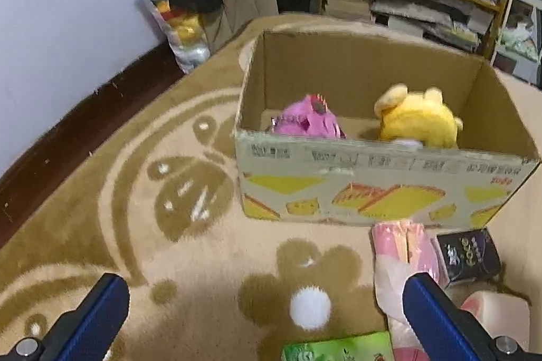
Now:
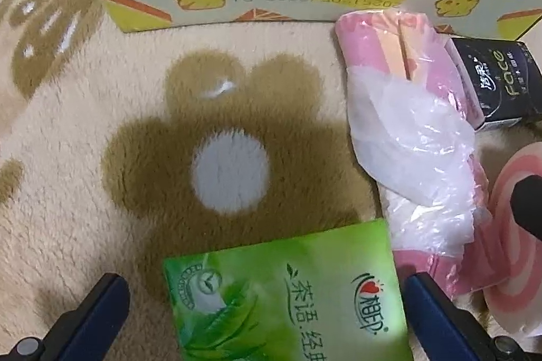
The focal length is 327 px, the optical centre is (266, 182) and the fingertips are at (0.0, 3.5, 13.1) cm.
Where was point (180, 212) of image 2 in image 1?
[283, 326]
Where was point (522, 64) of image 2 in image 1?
[481, 243]
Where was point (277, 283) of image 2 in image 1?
[339, 356]
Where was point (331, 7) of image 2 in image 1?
[370, 219]
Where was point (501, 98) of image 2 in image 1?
[463, 267]
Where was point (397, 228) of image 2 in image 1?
[395, 338]
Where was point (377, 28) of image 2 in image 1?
[394, 233]
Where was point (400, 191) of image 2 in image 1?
[399, 319]
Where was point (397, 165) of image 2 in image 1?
[398, 306]
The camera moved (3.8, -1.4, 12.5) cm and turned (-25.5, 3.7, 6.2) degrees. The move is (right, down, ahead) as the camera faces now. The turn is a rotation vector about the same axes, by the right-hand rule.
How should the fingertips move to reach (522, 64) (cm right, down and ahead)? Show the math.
Match in image 1: (481, 243)
Lens distortion: too large to triangulate
Depth by eye ≈ 12.8 cm
Right of the camera ≈ 14.0 cm
Down from the camera ≈ -6.5 cm
From the fingertips = (right, down, depth) - fingertips = (14.0, -6.5, 12.8) - (0.0, 3.5, 13.1) = (14.0, -10.0, -0.3) cm
Is that point where the fingertips would close? no
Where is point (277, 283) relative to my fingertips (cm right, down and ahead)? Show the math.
Match in image 1: (339, 356)
Lens distortion: too large to triangulate
Depth by eye ≈ 9.4 cm
Right of the camera = (x - centre x) * depth / focal length = (277 - 266) * 9.4 / 327 = 0.3 cm
Down from the camera = (y - centre y) * depth / focal length = (283 - 182) * 9.4 / 327 = 2.9 cm
From the fingertips = (right, down, depth) - fingertips = (0.3, 2.9, 9.4) - (0.0, 3.5, 13.1) = (0.3, -0.6, -3.7) cm
Is that point where the fingertips would close? maybe
